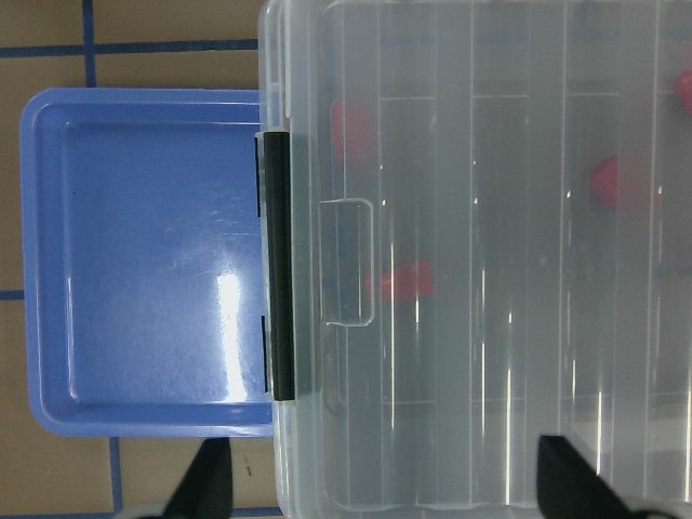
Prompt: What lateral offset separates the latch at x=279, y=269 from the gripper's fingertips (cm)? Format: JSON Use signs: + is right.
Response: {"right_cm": -5.8}

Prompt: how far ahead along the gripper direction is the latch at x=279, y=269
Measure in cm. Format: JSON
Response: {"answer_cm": 17.1}

